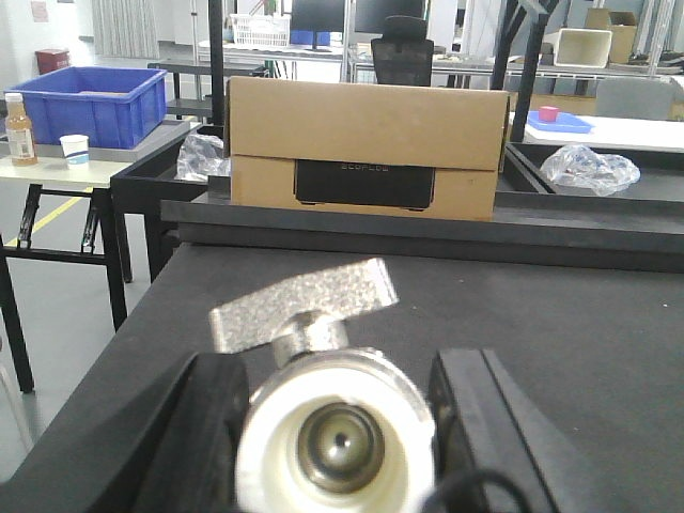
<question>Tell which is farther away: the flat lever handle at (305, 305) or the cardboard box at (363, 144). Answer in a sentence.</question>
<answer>The cardboard box is further away.</answer>
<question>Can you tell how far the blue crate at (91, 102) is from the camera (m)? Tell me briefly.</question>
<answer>1.40 m, roughly.</answer>
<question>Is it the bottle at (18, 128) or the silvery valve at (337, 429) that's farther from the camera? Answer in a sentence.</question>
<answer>That's the bottle.</answer>
